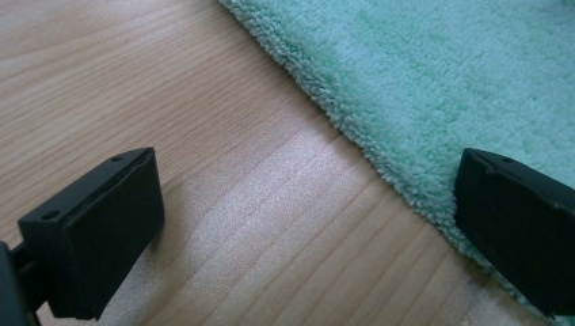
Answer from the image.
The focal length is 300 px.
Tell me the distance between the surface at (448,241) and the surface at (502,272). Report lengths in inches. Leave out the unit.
0.9
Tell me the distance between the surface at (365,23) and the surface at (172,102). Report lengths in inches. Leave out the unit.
3.1
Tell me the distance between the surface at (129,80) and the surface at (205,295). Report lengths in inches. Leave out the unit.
3.4
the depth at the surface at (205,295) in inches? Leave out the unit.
3.4
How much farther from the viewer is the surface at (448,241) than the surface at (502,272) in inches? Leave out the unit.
0.9
